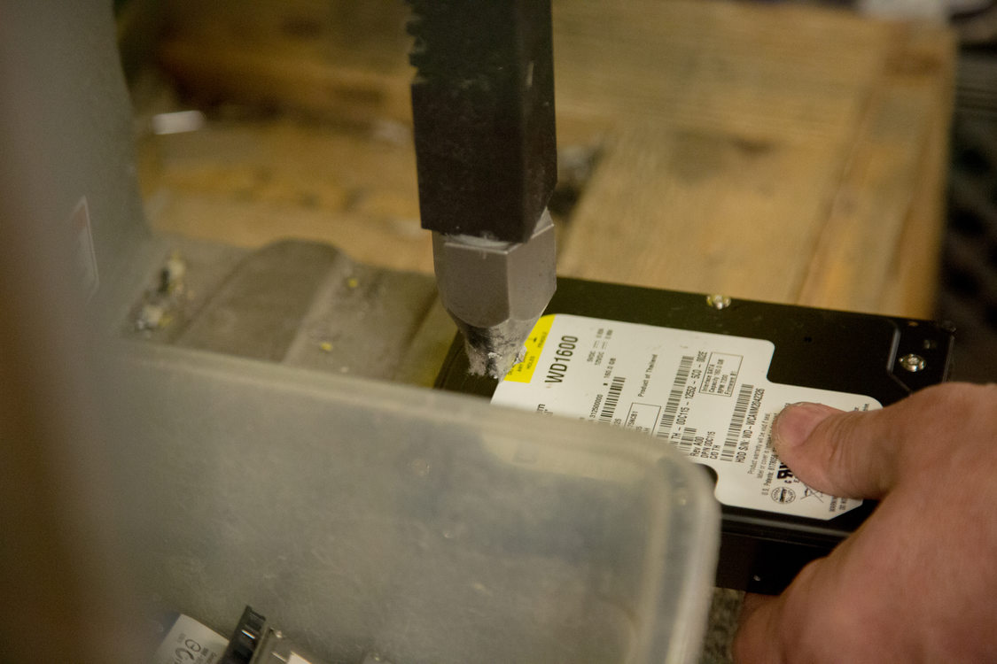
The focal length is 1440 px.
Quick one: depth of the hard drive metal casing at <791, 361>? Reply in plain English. I'd estimate 0.425 meters.
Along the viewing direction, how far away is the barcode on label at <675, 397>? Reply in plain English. I'd say 0.414 meters.
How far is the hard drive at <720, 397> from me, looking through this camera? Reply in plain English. 0.413 meters.
